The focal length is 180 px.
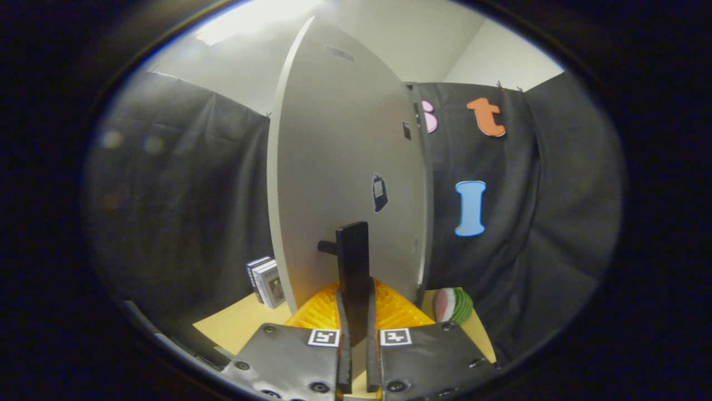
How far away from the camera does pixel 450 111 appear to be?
720 millimetres

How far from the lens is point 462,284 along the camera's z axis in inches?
33.87

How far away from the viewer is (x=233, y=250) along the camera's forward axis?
0.793m

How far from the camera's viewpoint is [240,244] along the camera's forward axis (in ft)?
2.746

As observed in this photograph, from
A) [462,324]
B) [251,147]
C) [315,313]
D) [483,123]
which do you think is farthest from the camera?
[251,147]

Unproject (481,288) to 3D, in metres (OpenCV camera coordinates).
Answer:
(0.743, 0.563, 0.826)

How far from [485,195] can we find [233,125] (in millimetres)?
1401

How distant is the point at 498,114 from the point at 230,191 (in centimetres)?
151.2

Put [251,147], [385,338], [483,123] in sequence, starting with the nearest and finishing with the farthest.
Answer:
[385,338], [483,123], [251,147]

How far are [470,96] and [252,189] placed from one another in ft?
4.519

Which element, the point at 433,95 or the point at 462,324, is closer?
the point at 462,324

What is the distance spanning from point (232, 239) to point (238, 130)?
0.699 meters

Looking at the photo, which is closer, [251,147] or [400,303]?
[400,303]

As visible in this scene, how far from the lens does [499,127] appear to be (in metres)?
0.645

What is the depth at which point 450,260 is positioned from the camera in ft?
2.828

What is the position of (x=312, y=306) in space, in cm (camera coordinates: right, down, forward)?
(-3.0, 7.2, 9.7)

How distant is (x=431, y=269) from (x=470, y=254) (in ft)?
0.779

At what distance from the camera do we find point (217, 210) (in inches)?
28.22

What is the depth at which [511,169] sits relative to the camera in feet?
2.195

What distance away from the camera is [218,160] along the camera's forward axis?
0.700m

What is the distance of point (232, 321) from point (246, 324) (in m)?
0.086

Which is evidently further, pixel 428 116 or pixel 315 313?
pixel 428 116

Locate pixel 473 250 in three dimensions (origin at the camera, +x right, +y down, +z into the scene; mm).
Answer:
(600, 263, 813)
